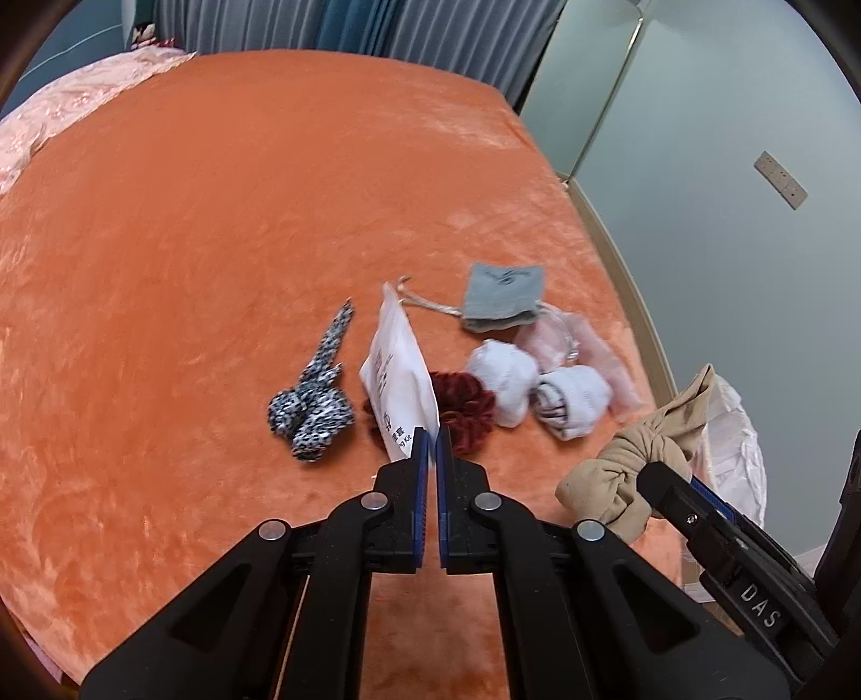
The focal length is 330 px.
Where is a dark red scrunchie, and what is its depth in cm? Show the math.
Position in the image: (467, 407)
Edges: (459, 372), (476, 450)
Size in the image = sqrt((476 - 459)^2 + (450 - 372)^2) = 80 px
Real size: about 5.3 cm
Depth = focal length * real size / size in the image = 330 * 5.3 / 80 = 21.9 cm
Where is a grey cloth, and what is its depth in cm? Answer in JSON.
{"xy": [503, 297], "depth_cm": 28.9}
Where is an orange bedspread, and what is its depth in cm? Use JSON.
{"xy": [183, 244], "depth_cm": 24.7}
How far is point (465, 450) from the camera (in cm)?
20.5
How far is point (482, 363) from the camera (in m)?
0.23
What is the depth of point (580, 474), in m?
0.14
